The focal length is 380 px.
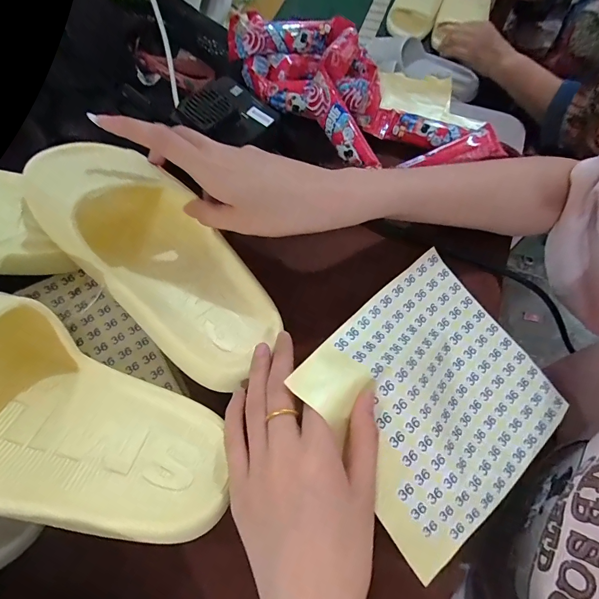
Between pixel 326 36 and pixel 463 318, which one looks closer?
pixel 463 318

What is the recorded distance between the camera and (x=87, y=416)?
0.229 metres

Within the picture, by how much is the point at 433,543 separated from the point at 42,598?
244mm

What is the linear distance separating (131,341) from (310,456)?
0.575ft

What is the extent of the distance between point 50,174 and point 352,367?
26.6cm

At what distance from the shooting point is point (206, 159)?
0.247m

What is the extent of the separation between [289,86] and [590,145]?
2.033ft

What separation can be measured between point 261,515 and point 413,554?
0.343 feet

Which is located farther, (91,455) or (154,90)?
(154,90)

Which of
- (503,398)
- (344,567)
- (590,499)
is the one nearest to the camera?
(344,567)

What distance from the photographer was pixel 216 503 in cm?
21.3

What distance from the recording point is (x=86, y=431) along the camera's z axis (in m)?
0.224

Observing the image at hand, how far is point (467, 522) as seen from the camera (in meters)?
0.238

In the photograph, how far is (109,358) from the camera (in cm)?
28.7

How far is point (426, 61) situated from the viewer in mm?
791

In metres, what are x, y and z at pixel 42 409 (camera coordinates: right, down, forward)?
(-0.153, 0.065, 0.224)

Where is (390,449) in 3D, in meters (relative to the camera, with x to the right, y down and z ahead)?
(0.055, 0.092, 0.231)

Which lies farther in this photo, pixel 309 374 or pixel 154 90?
pixel 154 90

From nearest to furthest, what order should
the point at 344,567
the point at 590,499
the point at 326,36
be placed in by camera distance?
the point at 344,567
the point at 590,499
the point at 326,36

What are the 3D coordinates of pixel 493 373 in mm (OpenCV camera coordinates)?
(144, 55, 280)

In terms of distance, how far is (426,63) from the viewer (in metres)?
0.794

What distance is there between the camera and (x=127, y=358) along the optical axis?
11.26 inches

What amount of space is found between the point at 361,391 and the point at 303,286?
116mm
